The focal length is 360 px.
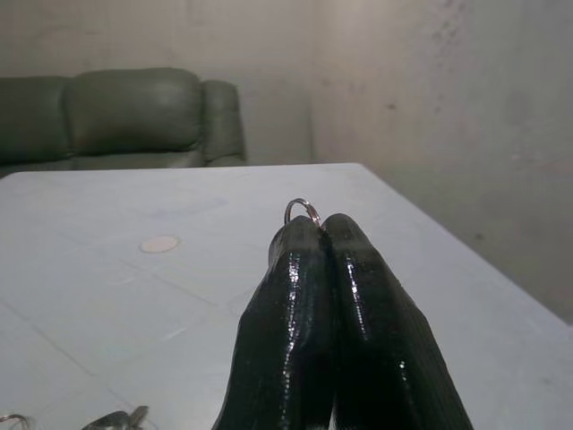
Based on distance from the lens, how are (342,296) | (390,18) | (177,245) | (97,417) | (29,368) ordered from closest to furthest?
(342,296) < (97,417) < (29,368) < (177,245) < (390,18)

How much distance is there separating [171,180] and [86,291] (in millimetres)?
508

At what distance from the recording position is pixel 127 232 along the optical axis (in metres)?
0.51

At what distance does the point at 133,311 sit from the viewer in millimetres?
340

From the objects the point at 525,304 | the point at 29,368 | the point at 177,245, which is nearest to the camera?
the point at 29,368

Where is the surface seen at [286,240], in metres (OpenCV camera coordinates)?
(0.000, 0.007, 0.084)

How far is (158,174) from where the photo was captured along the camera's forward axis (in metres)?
0.89

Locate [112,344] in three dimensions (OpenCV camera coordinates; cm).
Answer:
(-14.3, 11.0, 29.9)

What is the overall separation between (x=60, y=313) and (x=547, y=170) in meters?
0.62

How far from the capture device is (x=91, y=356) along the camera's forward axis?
0.29 m

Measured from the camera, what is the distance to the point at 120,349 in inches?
11.55

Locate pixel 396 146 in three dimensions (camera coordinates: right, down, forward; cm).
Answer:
(27.4, -16.2, 90.7)

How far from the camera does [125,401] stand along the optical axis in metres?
0.25

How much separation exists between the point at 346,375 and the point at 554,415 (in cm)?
26.3

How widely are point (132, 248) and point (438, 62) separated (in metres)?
0.69

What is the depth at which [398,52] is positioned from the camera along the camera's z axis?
86.2 cm

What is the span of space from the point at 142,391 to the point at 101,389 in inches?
1.18

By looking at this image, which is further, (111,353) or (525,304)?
(525,304)

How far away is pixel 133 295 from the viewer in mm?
366

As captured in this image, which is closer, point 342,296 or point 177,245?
point 342,296

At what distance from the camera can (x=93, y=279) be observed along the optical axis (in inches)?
15.46

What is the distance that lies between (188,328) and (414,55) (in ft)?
2.52

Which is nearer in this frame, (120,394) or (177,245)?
(120,394)
